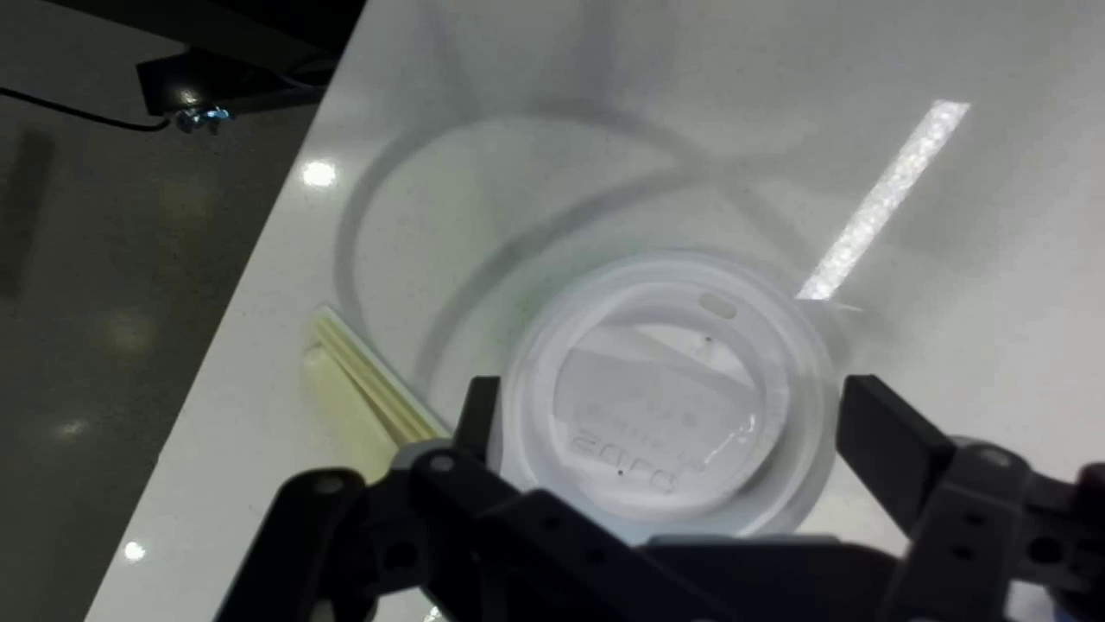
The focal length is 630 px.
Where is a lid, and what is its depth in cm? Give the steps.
Location: (650, 387)
Endpoints: (542, 314), (760, 469)
Size in pixels = √((760 - 542)² + (469 - 314)²) = 267 px
Real size ≈ 8.0 cm
Distance = focal length · real size / size in pixels = 630 · 8.0 / 267 = 18.9 cm
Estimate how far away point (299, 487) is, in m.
0.106
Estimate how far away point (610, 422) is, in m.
0.191
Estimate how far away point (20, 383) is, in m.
1.248
